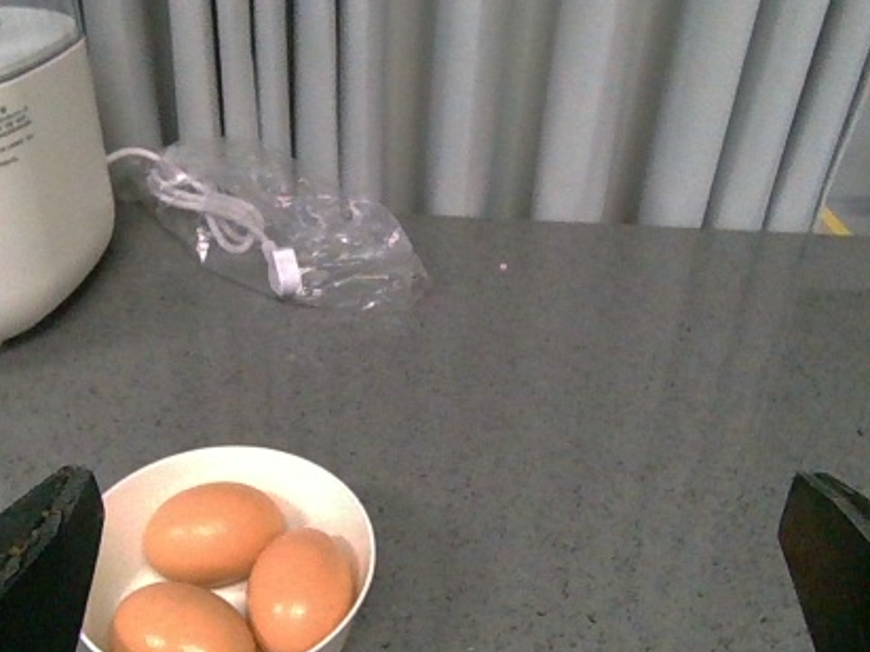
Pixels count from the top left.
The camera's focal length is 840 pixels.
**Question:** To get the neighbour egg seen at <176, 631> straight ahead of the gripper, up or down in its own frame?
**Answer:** Down.

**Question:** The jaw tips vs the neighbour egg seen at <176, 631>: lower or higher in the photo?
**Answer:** Higher.

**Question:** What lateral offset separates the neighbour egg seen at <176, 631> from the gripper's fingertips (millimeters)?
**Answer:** Left: 73 mm.

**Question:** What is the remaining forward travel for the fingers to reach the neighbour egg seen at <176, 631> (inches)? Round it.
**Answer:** Around 5 in.

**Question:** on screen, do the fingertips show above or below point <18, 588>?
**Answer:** Above.

